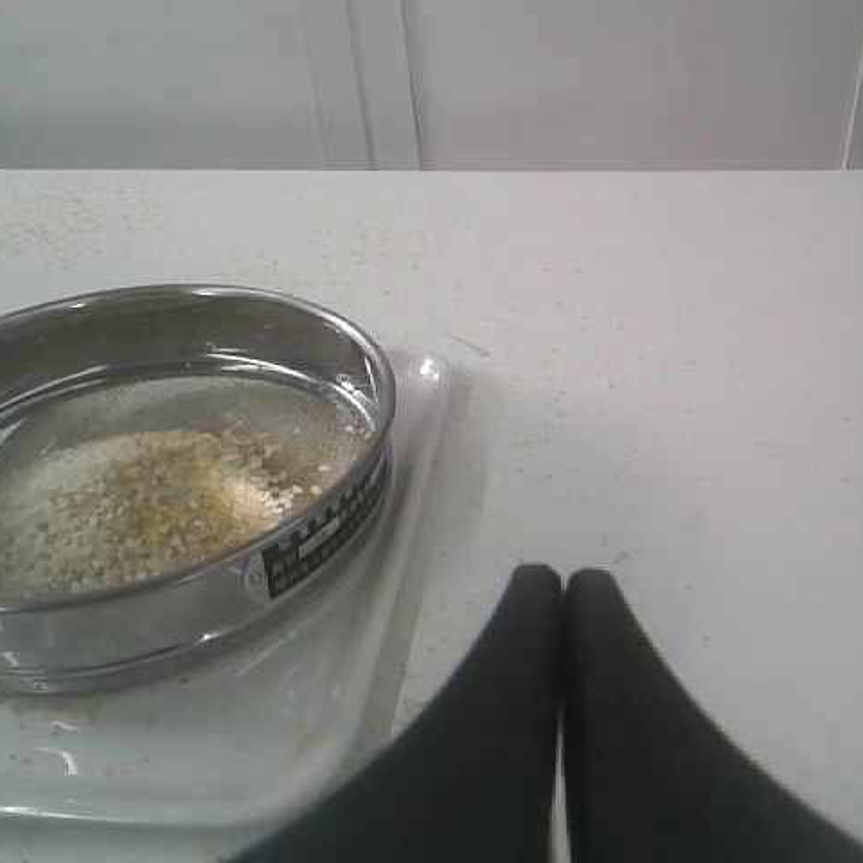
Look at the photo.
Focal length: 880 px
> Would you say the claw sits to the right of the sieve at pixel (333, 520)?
Yes.
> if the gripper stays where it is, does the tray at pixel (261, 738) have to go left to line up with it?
No.
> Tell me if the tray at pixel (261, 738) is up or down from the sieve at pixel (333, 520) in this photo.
Down.
